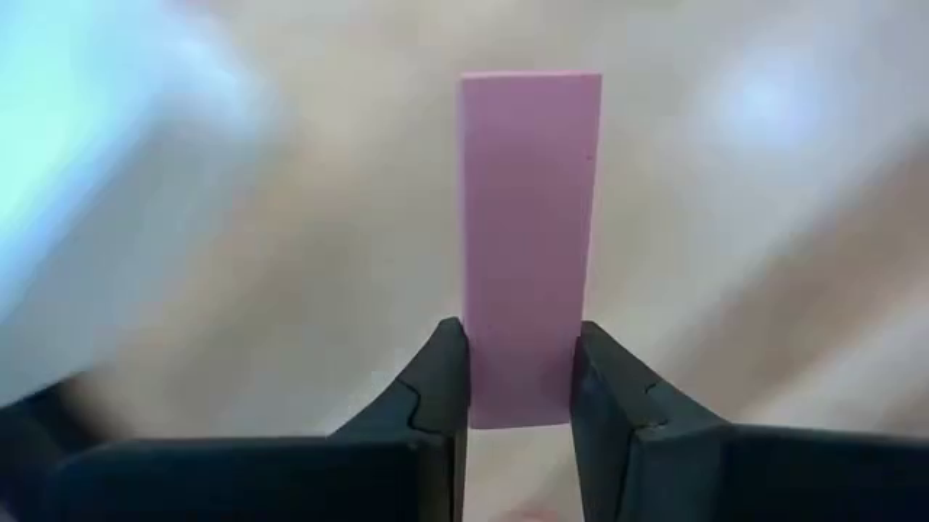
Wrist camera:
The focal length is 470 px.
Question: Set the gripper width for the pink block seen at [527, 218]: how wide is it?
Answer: roughly 2.3 centimeters

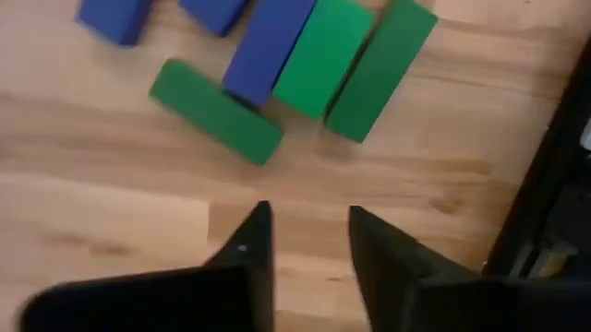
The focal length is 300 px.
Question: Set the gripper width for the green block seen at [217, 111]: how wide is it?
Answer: roughly 2.6 centimeters

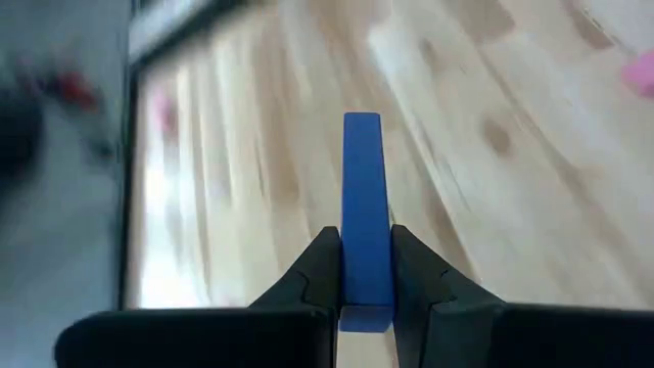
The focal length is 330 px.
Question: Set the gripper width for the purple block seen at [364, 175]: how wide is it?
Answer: roughly 1.4 centimeters

